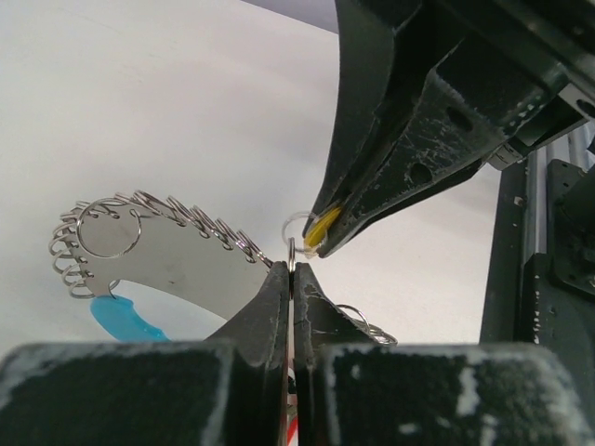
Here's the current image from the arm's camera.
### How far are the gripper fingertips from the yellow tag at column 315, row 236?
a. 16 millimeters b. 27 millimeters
b.

